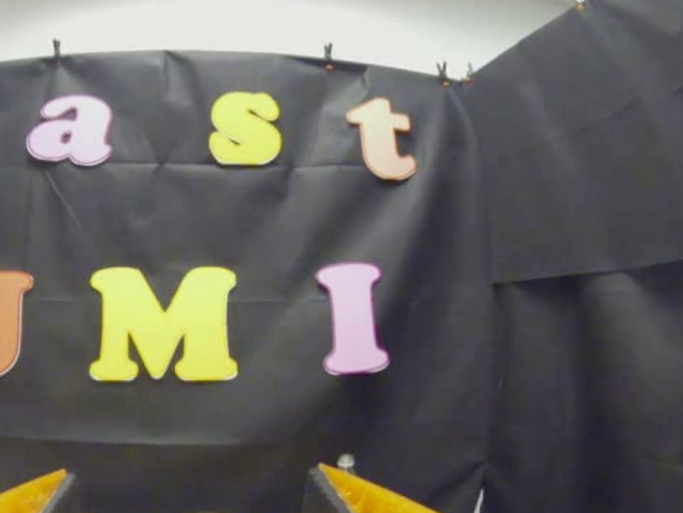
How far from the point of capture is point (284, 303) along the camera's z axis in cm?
110.4

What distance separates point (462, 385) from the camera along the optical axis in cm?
120.6

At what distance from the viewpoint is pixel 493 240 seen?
134.5 centimetres

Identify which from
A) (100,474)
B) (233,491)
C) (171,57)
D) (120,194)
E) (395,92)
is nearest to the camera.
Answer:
(100,474)

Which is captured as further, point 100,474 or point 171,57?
point 171,57

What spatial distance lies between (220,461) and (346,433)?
32.3 centimetres

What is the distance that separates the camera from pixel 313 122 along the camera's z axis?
1.302 meters

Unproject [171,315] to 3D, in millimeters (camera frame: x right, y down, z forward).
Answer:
(-396, 158, 1004)

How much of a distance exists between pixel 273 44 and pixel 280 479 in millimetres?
1557

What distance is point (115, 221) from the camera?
1.006 meters

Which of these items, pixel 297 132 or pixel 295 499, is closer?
pixel 295 499

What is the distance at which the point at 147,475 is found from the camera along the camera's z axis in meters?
0.865

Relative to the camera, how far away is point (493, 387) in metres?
1.238

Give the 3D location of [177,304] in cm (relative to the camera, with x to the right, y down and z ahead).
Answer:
(-38.6, 12.8, 101.7)

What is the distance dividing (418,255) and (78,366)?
0.941 meters

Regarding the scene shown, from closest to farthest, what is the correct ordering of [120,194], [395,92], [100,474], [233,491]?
[100,474] < [233,491] < [120,194] < [395,92]

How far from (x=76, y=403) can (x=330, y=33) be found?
1675mm

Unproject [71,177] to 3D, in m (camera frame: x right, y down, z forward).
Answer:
(-0.662, -0.247, 0.986)

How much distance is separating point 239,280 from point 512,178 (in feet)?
2.873

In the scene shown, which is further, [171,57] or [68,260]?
[171,57]

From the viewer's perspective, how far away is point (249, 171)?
1.177 metres

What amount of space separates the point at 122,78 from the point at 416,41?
3.959 ft

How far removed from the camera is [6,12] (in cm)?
124.9
